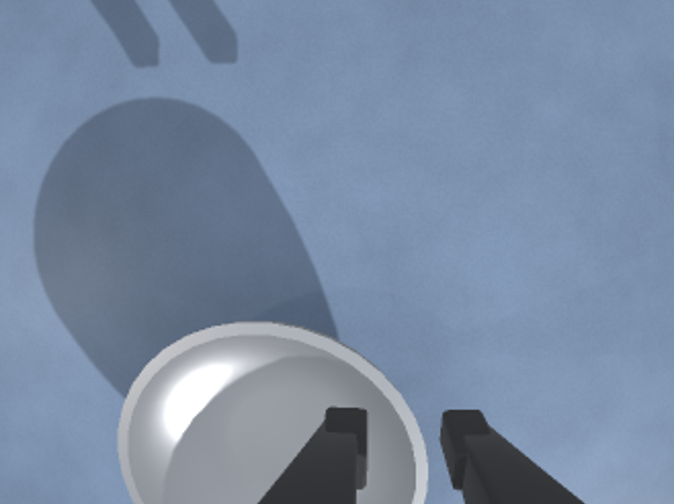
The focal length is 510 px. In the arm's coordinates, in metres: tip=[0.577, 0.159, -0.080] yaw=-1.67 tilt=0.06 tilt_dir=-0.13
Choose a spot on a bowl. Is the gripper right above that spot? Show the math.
Bowl: pixel (250, 431)
Where the gripper would land: (399, 401)
Error right in the picture ≈ -0.041 m
Error up in the picture ≈ -0.021 m
Picture right, in the arm's axes = (cos(yaw), sin(yaw)) = (cos(-1.67), sin(-1.67)) = (-0.099, -0.995)
Picture up, in the arm's axes = (-sin(yaw), cos(yaw)) = (0.995, -0.099)
Move = error right * picture right + error up * picture up = -0.041 * (-0.099, -0.995) + (-0.021) * (0.995, -0.099) = (-0.017, 0.043) m
Goal = tip + move = (0.577, 0.159) + (-0.017, 0.043) = (0.560, 0.202) m
Distance to move = sqrt((-0.017)^2 + 0.043^2) = 0.046 m
Lined up (within 0.02 m)? 0.046 >= 0.02, so no
